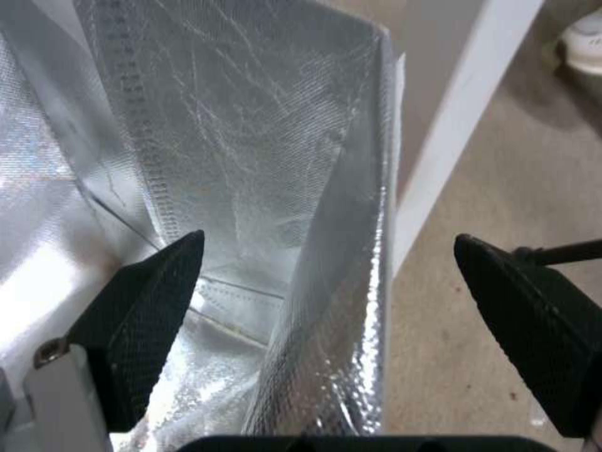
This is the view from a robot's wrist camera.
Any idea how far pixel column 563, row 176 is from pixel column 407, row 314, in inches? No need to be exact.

approximately 15 in

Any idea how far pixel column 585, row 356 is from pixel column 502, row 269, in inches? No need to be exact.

approximately 1 in

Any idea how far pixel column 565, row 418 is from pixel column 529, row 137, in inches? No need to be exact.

approximately 23 in

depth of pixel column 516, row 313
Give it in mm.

approximately 86 mm

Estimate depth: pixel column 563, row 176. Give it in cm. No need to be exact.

approximately 50 cm

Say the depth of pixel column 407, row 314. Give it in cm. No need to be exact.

approximately 35 cm

